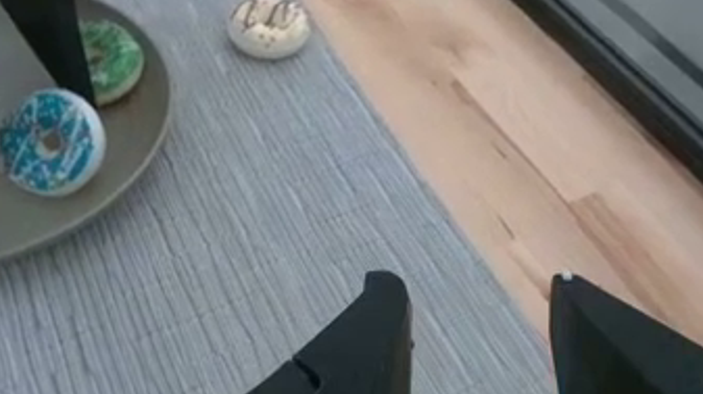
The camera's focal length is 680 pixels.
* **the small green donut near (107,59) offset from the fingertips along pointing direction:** 10.3 inches
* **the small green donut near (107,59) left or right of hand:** left
